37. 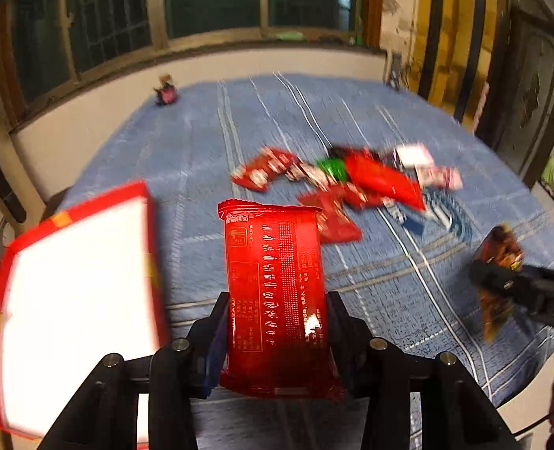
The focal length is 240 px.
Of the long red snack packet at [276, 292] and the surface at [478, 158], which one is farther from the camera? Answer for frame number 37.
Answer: surface at [478, 158]
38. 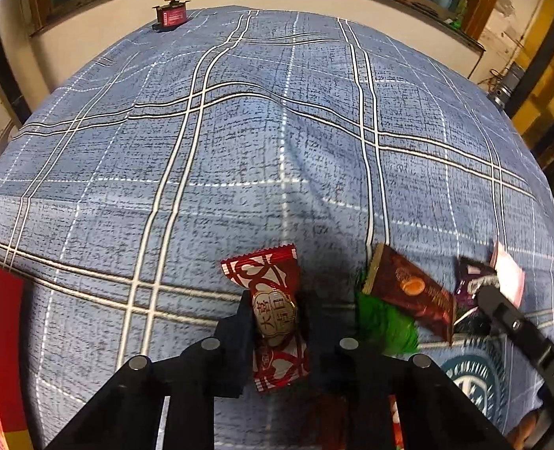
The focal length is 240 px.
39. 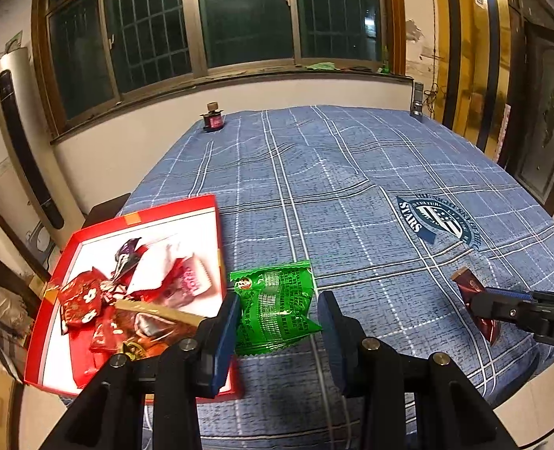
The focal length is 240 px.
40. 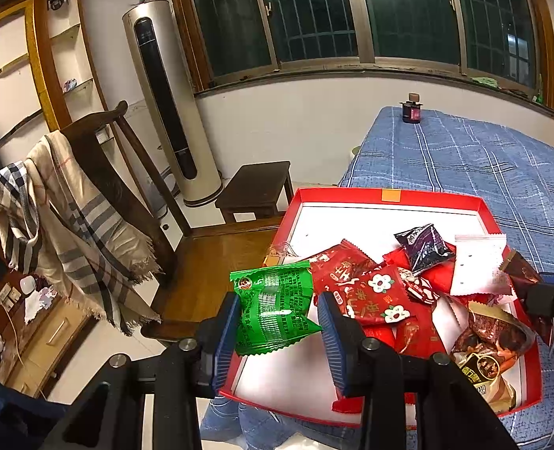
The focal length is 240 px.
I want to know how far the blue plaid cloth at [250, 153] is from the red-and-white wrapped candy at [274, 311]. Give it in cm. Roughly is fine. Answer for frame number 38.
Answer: 10
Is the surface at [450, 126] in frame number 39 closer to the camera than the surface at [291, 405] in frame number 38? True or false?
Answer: False.
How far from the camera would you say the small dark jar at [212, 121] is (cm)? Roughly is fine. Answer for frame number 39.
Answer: 68
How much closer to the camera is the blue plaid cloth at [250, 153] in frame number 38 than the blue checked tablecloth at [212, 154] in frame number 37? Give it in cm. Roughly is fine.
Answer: 20
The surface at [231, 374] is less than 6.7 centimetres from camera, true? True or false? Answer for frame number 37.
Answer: False.
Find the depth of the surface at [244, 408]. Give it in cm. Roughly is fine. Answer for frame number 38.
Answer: 10
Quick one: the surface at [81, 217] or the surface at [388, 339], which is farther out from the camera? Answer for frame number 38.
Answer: surface at [81, 217]
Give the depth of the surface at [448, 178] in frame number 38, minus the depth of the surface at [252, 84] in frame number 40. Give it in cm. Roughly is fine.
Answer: -136
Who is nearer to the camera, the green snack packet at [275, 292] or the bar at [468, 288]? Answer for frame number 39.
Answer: green snack packet
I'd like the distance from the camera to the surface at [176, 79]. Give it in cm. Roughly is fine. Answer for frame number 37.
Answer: 115
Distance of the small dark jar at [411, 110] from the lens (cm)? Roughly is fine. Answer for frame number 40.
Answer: 57
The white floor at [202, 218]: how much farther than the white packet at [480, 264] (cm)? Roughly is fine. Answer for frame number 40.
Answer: 169
